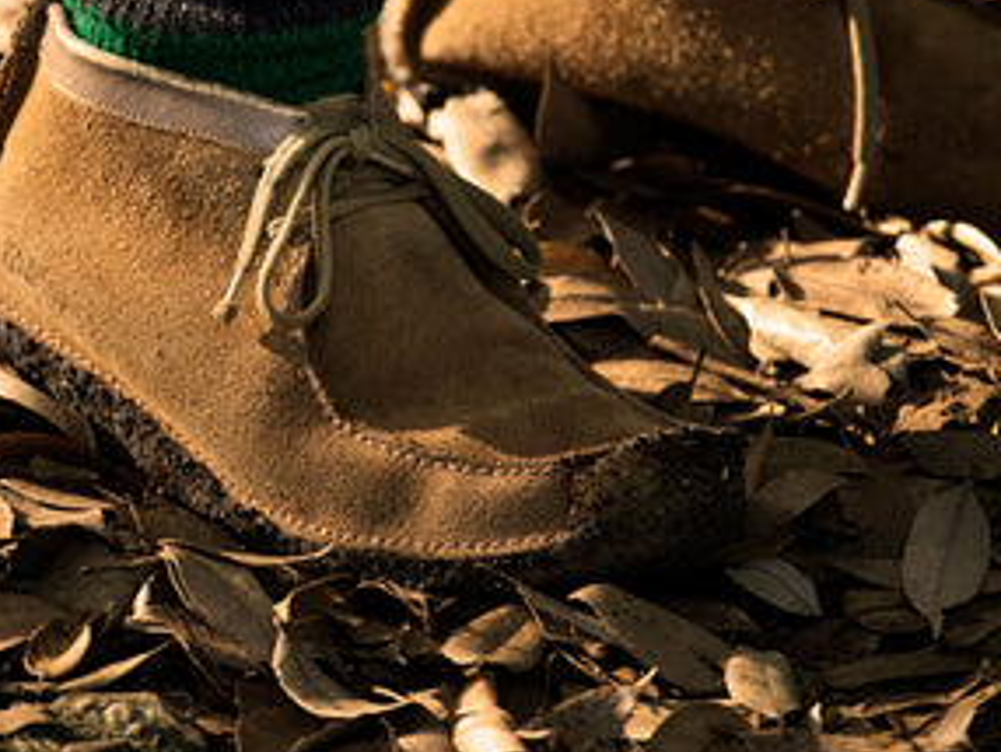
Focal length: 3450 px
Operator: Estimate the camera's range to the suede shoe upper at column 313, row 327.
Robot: 42.0 inches.
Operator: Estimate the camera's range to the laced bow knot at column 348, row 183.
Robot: 42.6 inches.
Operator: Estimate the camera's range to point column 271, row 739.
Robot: 39.5 inches.
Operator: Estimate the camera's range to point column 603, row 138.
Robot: 49.9 inches.
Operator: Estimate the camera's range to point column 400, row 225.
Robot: 42.7 inches.
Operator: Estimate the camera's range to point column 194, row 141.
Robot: 42.3 inches.
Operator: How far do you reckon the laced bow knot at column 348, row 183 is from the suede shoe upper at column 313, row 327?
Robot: 1.9 inches.
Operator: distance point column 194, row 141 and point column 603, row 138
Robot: 9.5 inches.
